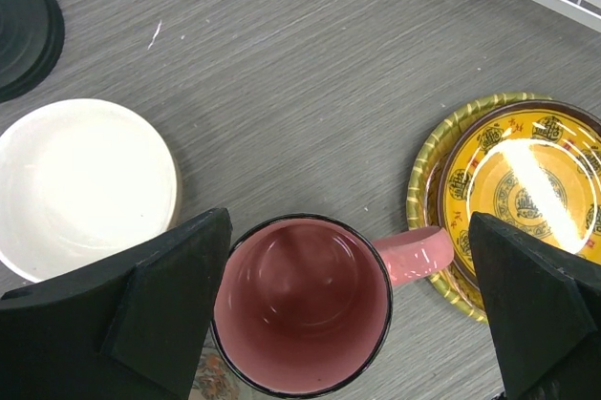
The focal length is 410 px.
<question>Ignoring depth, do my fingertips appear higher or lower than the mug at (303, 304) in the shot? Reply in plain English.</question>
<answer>The fingertips are higher in the shot.</answer>
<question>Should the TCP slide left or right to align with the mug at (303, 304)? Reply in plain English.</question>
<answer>I'm going with left.</answer>
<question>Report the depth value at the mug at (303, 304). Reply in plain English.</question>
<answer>Roughly 30.0 centimetres.</answer>
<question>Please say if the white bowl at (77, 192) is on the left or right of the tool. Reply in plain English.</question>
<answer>It's left for the white bowl at (77, 192).</answer>
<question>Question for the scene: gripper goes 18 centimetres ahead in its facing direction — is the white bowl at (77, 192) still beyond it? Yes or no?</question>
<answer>no</answer>
